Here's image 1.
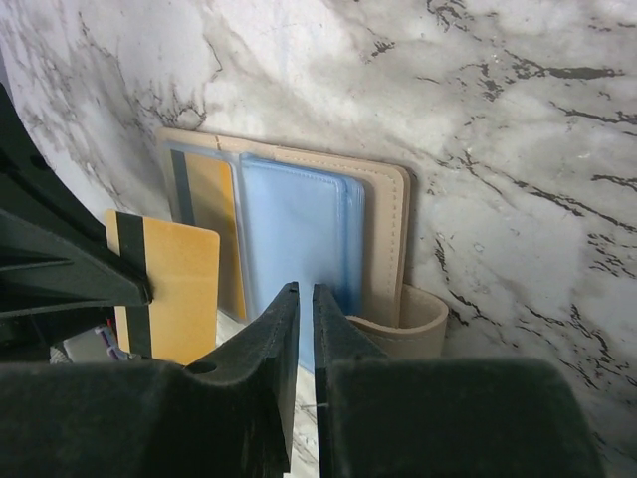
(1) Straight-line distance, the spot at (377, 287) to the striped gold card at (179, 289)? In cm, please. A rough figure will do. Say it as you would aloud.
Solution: Ten centimetres
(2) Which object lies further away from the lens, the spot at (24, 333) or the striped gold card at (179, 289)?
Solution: The spot at (24, 333)
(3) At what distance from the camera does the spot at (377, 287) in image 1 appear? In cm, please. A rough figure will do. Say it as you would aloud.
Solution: Fourteen centimetres
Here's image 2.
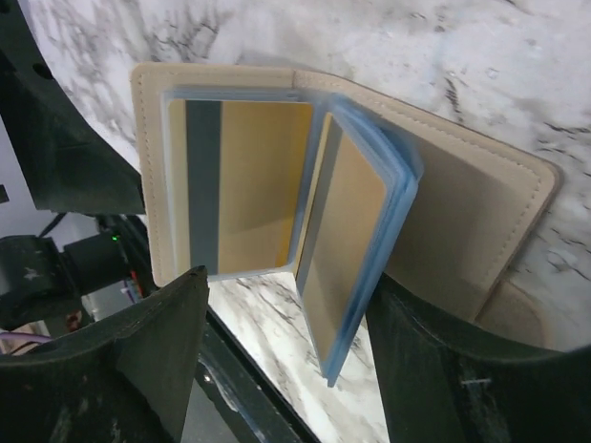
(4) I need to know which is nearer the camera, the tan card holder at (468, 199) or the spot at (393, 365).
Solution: The spot at (393, 365)
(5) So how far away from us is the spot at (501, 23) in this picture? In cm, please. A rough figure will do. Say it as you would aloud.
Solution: Ten centimetres
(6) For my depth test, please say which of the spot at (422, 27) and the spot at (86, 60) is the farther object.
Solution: The spot at (86, 60)
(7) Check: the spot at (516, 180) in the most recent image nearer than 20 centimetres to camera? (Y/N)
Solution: Y
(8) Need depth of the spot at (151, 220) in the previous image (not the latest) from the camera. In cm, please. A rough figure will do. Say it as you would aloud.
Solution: Eighteen centimetres
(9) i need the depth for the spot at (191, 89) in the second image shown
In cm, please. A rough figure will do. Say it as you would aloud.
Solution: Fourteen centimetres
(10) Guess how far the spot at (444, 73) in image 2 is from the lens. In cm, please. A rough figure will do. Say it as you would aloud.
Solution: Twelve centimetres
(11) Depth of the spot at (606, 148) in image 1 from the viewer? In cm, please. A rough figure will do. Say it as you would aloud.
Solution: Eight centimetres
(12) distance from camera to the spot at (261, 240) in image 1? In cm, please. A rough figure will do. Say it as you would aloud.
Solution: Eighteen centimetres
